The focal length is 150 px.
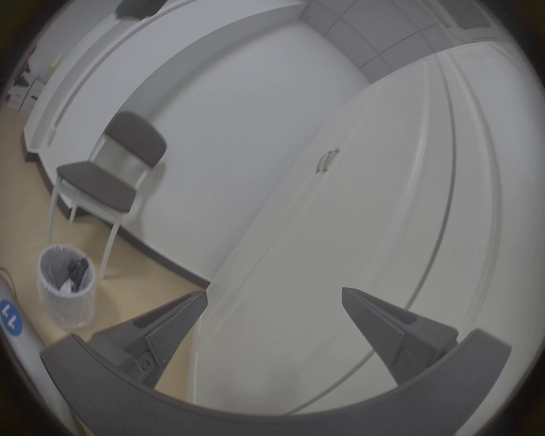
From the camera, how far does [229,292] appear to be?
52.7 centimetres

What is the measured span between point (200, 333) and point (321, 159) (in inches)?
35.19

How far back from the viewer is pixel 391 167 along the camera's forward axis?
0.780ft

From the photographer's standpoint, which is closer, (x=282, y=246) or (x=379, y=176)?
(x=379, y=176)

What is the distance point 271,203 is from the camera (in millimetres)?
769

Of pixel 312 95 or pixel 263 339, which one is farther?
pixel 312 95

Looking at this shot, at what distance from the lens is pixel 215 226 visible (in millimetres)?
1002

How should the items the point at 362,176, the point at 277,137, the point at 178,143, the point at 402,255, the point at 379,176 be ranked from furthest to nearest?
the point at 277,137
the point at 178,143
the point at 362,176
the point at 379,176
the point at 402,255

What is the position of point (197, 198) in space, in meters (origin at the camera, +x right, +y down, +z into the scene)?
(-0.509, -0.138, 0.936)

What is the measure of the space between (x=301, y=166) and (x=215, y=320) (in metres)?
0.806

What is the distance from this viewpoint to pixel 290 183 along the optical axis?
2.328 feet

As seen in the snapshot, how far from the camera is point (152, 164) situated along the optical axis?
2.298 feet

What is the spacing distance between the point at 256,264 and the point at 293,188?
1.180ft

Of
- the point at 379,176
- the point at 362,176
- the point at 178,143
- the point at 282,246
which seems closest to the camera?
the point at 379,176

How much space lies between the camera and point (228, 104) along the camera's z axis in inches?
34.37

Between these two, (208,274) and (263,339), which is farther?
(208,274)

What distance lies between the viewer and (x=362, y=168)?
32.0 centimetres

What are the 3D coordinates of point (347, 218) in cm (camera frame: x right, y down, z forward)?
(15.2, -0.2, 27.9)

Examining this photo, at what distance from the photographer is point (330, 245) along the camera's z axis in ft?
0.905

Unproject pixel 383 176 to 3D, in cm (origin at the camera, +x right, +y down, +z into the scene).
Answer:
(22.4, -8.5, 24.7)

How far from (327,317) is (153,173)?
46.58 inches

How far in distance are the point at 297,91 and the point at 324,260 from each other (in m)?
1.367

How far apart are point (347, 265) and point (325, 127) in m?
0.931
